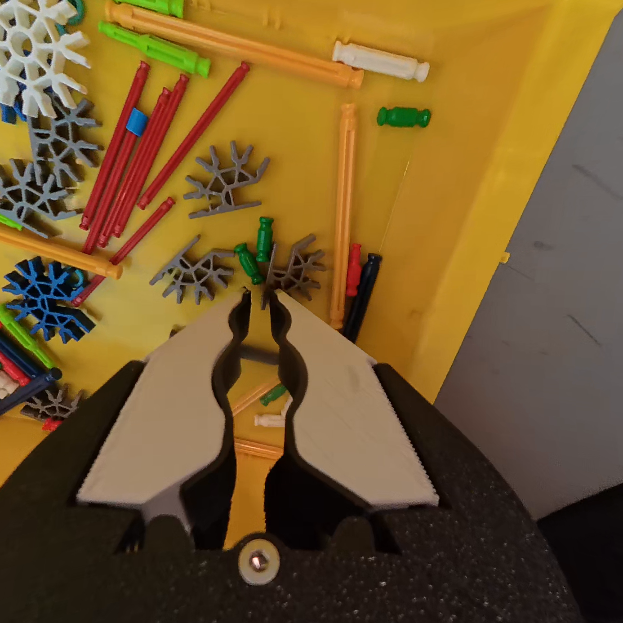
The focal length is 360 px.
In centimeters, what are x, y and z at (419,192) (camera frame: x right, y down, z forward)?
(3.7, -4.2, 14.0)

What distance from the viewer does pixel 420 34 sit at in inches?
4.78

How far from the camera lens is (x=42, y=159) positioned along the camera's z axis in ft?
0.402

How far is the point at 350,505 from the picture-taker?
64 mm

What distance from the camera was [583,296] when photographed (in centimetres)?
18.5

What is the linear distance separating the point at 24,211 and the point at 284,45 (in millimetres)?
111

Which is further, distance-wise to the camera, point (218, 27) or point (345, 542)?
point (218, 27)

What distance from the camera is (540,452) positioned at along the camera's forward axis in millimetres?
219

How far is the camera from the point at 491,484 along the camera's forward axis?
7.0cm

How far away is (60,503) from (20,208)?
0.121m

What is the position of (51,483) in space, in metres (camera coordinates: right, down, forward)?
(-0.048, 0.032, 0.059)

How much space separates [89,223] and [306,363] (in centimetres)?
10.6

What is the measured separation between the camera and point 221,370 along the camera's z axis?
9.2 cm

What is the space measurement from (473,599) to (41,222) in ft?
0.560

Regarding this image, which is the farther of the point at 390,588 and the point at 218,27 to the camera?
the point at 218,27

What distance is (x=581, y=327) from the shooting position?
0.191 m

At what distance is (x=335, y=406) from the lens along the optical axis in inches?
3.31

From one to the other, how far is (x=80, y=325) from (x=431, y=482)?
0.143 m

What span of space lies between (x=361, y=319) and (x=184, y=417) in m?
0.104

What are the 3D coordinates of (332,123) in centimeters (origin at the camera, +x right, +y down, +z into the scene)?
(0.6, -6.8, 14.0)
